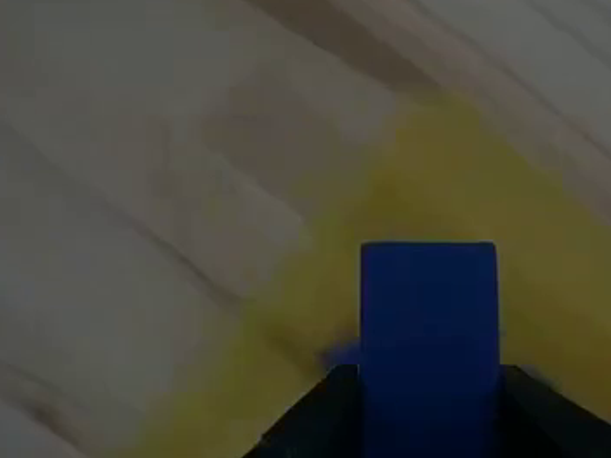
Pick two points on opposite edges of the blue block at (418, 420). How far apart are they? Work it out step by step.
Physical size ~ 2.2 cm
Edges: (364, 421), (494, 420)
Size in pixels = sqrt((494 - 364)**2 + (421 - 420)**2) = 130 px
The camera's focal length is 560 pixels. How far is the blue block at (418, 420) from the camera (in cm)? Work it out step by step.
Distance = focal length * physical size / size in pixels = 560 * 2.2 / 130 = 9.5 cm
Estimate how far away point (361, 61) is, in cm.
26.8
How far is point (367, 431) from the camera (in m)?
0.093
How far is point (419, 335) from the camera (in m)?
0.096
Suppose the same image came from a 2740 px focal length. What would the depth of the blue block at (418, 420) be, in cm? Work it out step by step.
Distance = focal length * physical size / size in pixels = 2740 * 2.2 / 130 = 46.4 cm
